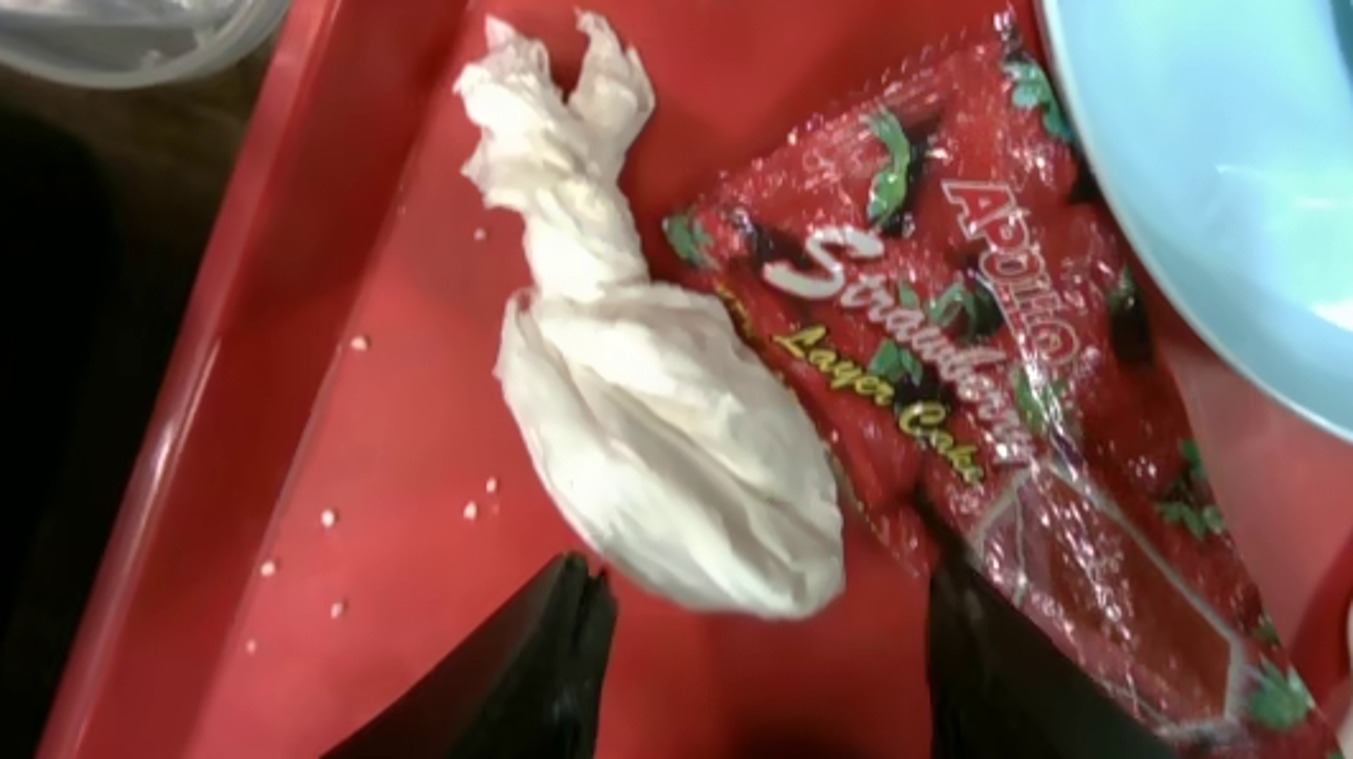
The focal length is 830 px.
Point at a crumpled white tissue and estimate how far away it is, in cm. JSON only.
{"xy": [653, 429], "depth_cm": 10.5}
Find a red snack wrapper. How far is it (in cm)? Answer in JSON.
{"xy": [974, 352], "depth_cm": 12.7}
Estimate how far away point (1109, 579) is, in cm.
13.8
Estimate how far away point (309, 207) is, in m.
0.107
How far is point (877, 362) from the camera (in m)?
0.123
